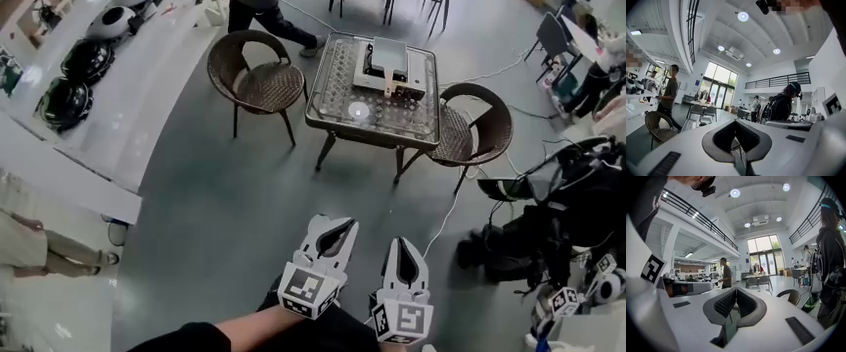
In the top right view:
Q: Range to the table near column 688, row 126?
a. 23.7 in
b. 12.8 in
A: a
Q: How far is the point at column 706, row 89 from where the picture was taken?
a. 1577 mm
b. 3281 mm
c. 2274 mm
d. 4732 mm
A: d
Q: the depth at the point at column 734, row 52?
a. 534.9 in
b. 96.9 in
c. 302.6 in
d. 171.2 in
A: d
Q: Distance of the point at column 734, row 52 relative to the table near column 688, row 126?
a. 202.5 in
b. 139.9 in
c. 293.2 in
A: a
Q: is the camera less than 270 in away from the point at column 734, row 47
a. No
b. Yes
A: b
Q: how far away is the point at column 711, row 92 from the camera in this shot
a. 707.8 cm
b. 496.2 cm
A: b
